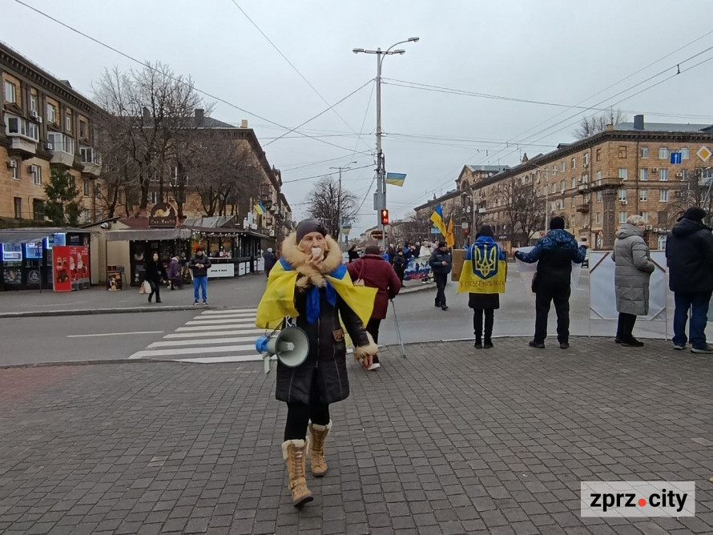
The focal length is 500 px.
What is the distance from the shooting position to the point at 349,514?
10.2 feet

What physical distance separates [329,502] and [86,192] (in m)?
57.3

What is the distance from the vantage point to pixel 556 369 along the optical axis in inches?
251

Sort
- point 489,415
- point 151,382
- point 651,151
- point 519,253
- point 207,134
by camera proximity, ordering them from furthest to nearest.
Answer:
point 651,151, point 207,134, point 519,253, point 151,382, point 489,415

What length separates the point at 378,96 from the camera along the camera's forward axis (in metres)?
26.3

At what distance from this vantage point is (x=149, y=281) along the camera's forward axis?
17312 mm

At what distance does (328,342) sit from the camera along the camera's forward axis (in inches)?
132

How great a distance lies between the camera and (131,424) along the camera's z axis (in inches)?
193

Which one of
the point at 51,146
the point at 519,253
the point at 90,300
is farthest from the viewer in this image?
the point at 51,146

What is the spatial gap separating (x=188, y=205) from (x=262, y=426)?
58818mm

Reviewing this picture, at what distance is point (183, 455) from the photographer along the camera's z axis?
4113 mm

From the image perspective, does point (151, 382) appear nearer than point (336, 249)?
No

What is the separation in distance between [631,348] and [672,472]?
4.38 m

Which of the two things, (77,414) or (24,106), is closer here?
(77,414)

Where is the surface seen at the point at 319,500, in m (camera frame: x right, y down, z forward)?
(-0.24, 1.52, 3.28)

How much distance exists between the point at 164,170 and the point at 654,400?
30385 millimetres

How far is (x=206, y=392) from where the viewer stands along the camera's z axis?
607 cm

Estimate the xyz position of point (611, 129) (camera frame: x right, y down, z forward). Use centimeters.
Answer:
(3228, -1749, 6372)

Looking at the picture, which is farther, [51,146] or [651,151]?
[651,151]

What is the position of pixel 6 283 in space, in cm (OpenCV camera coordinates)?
(-1614, 76, 2325)

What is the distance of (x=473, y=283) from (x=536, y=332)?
1.23 m

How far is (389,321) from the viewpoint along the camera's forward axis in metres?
12.5

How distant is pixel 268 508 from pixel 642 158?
7517 cm
